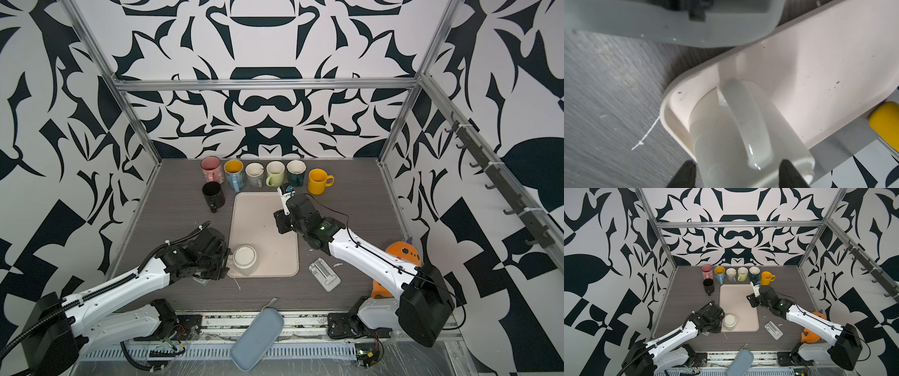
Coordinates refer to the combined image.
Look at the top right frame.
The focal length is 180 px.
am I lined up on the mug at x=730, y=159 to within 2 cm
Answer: Yep.
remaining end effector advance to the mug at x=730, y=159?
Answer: Roughly 1.3 cm.
